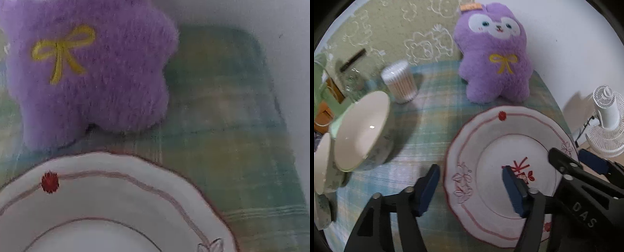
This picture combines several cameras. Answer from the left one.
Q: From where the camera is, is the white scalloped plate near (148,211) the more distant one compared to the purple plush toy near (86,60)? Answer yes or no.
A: No.
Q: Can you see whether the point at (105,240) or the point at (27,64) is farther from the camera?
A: point at (27,64)
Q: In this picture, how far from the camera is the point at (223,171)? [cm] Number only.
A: 18.4
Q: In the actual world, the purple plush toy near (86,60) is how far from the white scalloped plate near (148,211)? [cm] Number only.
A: 10.2
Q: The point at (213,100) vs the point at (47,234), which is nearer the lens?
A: point at (47,234)
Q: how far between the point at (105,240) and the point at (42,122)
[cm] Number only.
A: 9.7
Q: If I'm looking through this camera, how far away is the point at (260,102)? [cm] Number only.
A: 22.0
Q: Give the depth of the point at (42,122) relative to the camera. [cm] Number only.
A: 20.2
